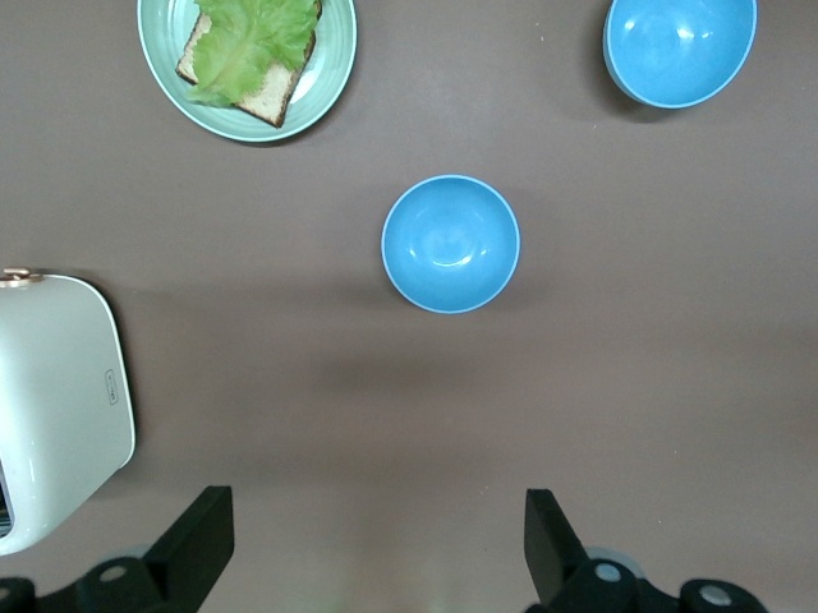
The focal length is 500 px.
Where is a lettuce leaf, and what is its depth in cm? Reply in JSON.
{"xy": [253, 35], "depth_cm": 44.6}
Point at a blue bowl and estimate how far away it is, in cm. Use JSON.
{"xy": [450, 242], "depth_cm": 51.3}
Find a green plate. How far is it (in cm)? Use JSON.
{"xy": [166, 19], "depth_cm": 46.1}
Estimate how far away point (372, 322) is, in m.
0.554
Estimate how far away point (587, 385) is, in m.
0.579
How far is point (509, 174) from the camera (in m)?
0.517
